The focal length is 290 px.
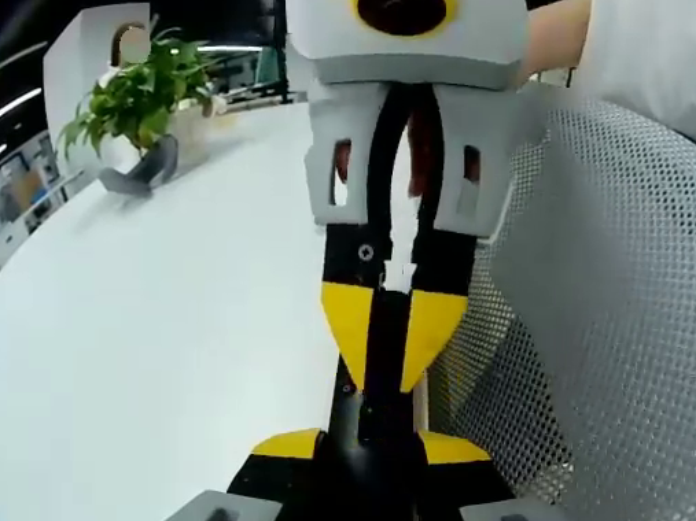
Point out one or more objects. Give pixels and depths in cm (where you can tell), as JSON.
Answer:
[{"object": "broad white tabletop", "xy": [153, 346], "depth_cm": 16.7}, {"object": "grey pot", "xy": [120, 152]}, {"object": "broad white bench", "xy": [124, 359]}]

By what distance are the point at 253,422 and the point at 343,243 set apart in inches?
4.03

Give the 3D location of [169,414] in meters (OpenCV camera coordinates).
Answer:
(-0.106, 0.085, 0.127)

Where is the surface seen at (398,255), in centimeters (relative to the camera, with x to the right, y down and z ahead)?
(4.0, -0.4, 22.8)

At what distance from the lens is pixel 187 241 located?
0.274 metres

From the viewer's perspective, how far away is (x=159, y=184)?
453 millimetres

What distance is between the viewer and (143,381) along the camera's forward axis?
144 mm

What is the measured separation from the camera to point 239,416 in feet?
0.424

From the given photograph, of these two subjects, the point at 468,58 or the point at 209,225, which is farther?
the point at 209,225

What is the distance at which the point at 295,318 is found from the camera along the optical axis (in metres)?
0.182

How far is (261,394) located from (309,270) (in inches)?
4.08

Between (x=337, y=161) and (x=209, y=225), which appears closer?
(x=337, y=161)

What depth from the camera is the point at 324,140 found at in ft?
0.332

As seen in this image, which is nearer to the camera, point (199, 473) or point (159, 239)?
point (199, 473)

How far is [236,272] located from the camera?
226mm

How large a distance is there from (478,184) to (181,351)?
0.631 feet

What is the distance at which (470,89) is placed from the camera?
3.33 inches

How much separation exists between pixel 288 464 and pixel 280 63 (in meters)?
1.800
